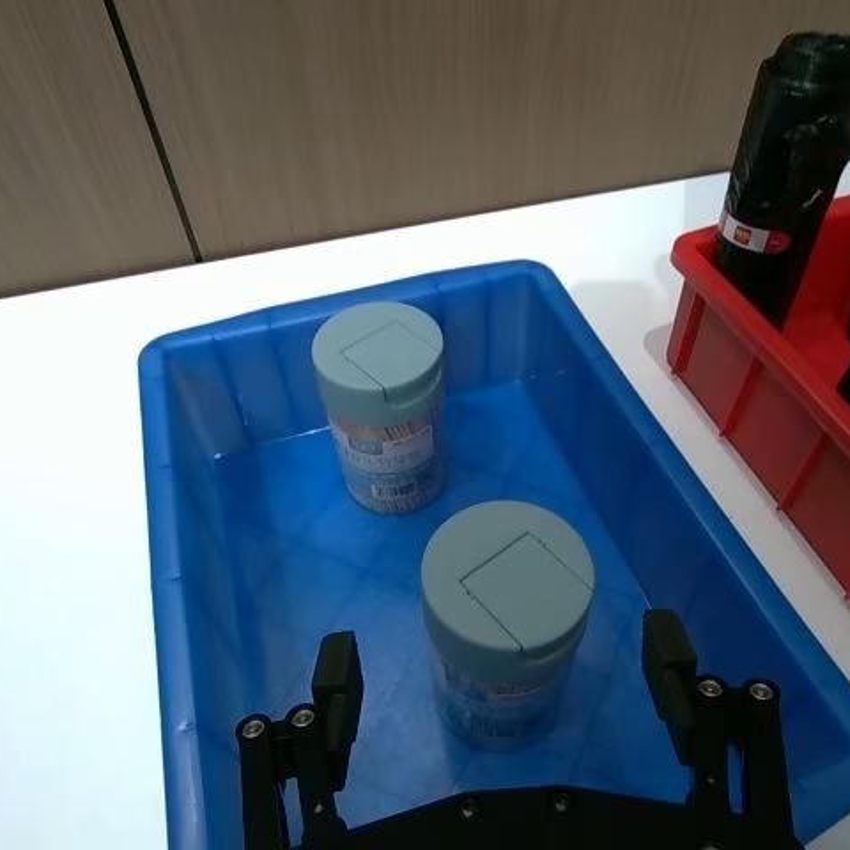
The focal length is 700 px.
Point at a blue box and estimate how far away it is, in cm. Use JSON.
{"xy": [266, 556], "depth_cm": 28.2}
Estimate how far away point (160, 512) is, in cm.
21.6
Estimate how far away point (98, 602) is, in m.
0.274
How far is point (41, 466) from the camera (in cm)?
32.0
